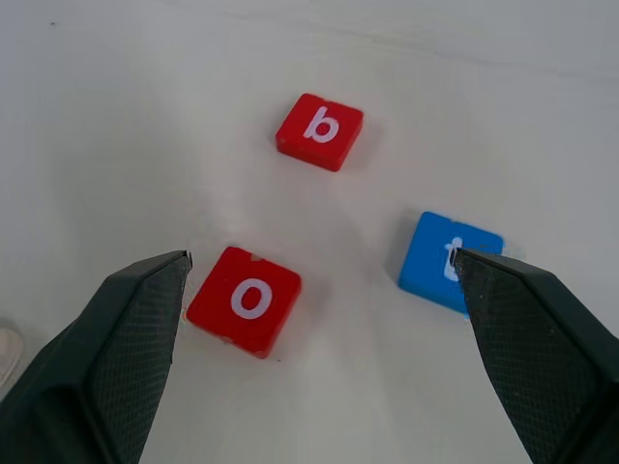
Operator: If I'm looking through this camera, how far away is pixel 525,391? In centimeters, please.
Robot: 7.1 cm from the camera.
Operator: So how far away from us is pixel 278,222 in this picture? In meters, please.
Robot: Depth: 0.167 m.
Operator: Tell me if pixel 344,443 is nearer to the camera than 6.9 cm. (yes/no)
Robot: No.
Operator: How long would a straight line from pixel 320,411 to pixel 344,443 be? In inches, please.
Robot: Close to 0.5 in.
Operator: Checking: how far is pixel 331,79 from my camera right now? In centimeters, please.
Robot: 20.5 cm or so.
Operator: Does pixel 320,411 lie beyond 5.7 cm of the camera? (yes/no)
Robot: Yes.
